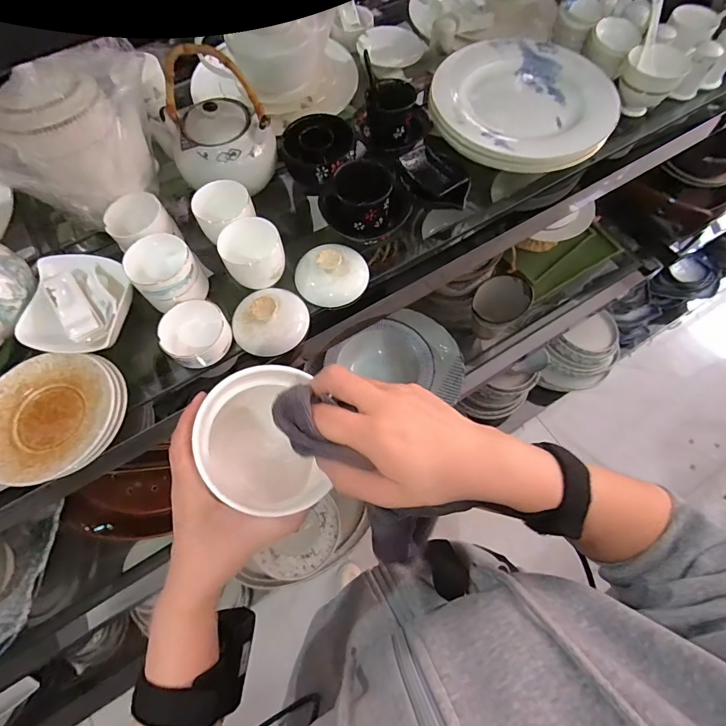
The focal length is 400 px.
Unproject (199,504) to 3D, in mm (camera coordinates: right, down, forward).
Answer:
(-115, 99, 285)

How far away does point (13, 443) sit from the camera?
0.417m

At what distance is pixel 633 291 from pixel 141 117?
1.409m

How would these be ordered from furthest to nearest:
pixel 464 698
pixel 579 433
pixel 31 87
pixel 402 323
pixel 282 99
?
pixel 579 433
pixel 402 323
pixel 282 99
pixel 31 87
pixel 464 698

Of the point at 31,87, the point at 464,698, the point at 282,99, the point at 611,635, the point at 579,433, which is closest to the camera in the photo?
the point at 464,698

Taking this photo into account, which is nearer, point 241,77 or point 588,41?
point 241,77

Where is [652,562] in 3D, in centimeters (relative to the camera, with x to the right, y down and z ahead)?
(20.2, 13.9, 28.2)

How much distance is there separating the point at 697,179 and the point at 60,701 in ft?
6.933

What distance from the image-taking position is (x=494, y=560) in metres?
0.416

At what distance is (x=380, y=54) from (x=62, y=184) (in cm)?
55.1

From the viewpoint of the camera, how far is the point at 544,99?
1.999 ft

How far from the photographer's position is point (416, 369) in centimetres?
78.1

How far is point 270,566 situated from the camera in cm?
102.5

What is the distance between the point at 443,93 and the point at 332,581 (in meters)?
1.228

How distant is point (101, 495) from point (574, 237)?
108.4 cm

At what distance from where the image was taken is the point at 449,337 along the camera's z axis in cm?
81.8

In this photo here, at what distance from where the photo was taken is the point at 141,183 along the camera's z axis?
1.788 ft

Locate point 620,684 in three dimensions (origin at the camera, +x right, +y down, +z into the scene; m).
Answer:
(0.121, 0.151, 0.189)

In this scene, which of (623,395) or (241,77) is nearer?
(241,77)

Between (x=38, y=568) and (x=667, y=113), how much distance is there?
128.4 centimetres

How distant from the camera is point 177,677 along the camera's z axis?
0.274 meters

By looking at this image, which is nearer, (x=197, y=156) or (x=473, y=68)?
(x=197, y=156)

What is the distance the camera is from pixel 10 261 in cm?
47.4
